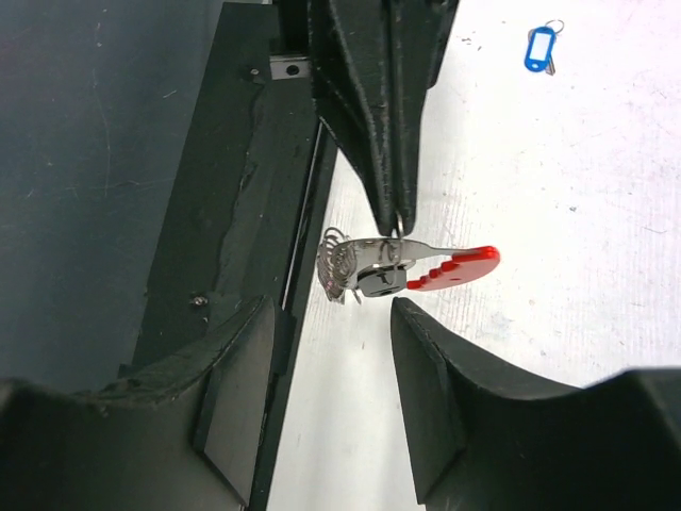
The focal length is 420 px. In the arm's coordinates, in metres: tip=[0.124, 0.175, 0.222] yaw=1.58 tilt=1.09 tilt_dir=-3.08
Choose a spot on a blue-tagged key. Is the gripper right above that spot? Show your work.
Blue-tagged key: at (543, 37)
Going straight down, the gripper lands at: (360, 331)
Offset right in the picture ≈ 0.186 m
Offset up in the picture ≈ 0.286 m
Picture right, in the arm's axes = (cos(yaw), sin(yaw)) = (cos(1.58), sin(1.58)) = (-0.009, 1.000)
Picture up, in the arm's axes = (-sin(yaw), cos(yaw)) = (-1.000, -0.009)
Move = offset right * picture right + offset up * picture up = 0.186 * (-0.009, 1.000) + 0.286 * (-1.000, -0.009) = (-0.288, 0.183) m
Target = tip + move = (0.124, 0.175) + (-0.288, 0.183) = (-0.164, 0.358) m
Length of the move = sqrt((-0.288)^2 + 0.183^2) = 0.341 m
Lined up (within 0.02 m)? 0.341 >= 0.02, so no
